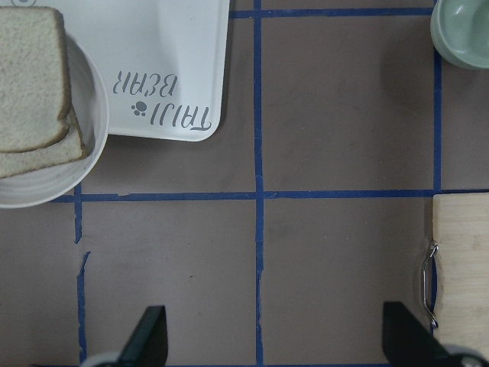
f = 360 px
(1) the wooden board seen at (461, 214) less than 100cm from the end effector fingertips
Yes or no?
Solution: yes
(2) Is the bread seen at (34, 76) at a distance of less than 20cm from the tips of the gripper fingers? Yes or no?
Solution: no
